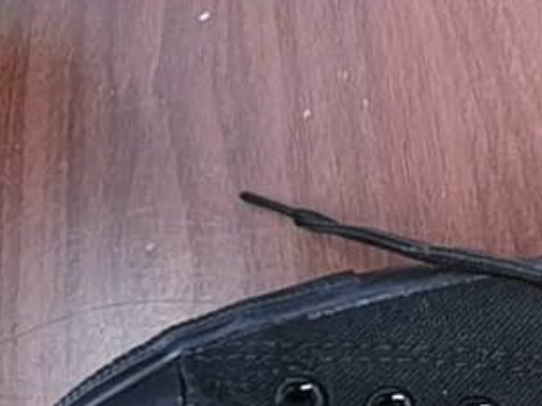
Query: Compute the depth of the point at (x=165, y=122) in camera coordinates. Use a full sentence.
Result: The camera is separated from the point at (x=165, y=122) by 179 millimeters.
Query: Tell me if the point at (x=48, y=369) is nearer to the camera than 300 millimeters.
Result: Yes
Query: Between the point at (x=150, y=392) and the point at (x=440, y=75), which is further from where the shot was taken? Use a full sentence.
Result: Between the point at (x=440, y=75) and the point at (x=150, y=392), the one lying at greater depth is the point at (x=440, y=75).
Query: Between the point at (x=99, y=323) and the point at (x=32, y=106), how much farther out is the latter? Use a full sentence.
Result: Taking the point at (x=99, y=323) as the reference, the point at (x=32, y=106) is farther away by 34 millimeters.
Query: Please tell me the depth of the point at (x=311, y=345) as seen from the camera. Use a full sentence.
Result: The distance from the camera to the point at (x=311, y=345) is 109 millimeters.
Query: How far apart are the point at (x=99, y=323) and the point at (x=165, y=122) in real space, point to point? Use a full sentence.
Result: The direct distance between the point at (x=99, y=323) and the point at (x=165, y=122) works out to 63 millimeters.
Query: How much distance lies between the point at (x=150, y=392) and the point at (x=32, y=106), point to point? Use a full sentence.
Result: The 3D distance between the point at (x=150, y=392) and the point at (x=32, y=106) comes to 126 millimeters.
